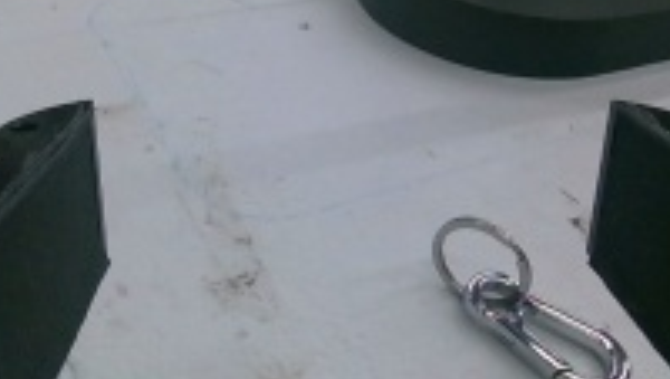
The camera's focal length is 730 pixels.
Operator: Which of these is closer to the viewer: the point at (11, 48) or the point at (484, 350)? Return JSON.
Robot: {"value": "point at (484, 350)"}
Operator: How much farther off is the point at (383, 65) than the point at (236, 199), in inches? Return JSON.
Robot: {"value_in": 2.9}
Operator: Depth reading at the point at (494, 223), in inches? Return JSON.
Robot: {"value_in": 9.9}
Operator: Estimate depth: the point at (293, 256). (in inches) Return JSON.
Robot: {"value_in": 9.1}
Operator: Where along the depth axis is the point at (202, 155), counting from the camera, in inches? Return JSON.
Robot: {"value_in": 10.3}
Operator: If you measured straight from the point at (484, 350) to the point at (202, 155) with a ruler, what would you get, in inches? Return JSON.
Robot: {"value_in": 4.6}
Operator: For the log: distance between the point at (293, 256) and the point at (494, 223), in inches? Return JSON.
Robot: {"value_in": 2.8}
